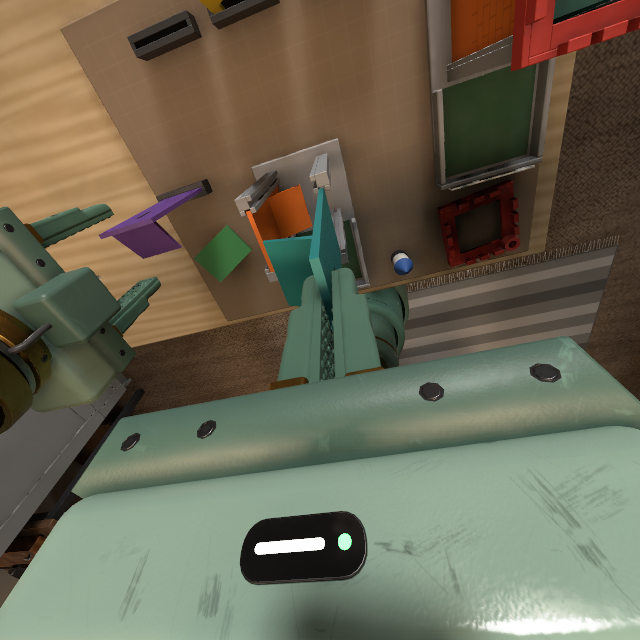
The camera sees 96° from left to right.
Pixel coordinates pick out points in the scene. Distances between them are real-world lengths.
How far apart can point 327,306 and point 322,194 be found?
118mm

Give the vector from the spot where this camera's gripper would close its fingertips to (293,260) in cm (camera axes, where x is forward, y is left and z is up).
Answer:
(1.6, 2.2, 1.8)

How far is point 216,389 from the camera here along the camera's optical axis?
180.4 cm

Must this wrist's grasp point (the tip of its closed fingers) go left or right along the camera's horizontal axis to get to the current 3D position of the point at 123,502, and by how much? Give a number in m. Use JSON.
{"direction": "left", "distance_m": 0.045}

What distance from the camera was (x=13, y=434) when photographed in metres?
1.162

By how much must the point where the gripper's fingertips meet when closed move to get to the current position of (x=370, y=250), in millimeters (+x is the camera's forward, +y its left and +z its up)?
(266, -67, 84)

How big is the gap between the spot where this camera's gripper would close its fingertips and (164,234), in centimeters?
21.3

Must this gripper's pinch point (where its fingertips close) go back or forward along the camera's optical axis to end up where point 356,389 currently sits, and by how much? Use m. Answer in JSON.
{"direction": "back", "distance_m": 0.088}

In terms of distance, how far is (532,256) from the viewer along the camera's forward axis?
4.127 ft

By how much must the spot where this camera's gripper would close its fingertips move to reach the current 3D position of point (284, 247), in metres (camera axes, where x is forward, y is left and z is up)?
(0.013, 0.027, 0.025)

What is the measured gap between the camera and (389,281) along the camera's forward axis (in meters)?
0.445

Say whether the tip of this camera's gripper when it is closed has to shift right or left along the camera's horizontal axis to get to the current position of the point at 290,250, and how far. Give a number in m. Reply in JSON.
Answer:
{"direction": "left", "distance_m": 0.023}

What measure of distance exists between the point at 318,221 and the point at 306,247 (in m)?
0.015

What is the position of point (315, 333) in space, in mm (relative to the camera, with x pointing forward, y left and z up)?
(107, 2, -5)

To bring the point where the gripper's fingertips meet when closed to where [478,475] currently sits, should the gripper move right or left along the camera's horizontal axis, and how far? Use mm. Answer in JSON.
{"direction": "right", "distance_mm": 17}

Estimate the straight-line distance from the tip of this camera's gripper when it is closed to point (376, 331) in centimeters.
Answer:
50.3

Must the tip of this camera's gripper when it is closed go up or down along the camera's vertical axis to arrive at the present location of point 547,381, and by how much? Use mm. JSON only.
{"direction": "down", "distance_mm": 28}

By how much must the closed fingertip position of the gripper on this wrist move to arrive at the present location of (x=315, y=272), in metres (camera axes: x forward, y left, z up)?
(-0.035, 0.008, 0.003)

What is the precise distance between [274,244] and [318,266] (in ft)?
0.204

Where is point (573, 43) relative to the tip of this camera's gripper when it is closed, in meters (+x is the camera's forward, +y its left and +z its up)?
(0.013, -0.140, 0.142)
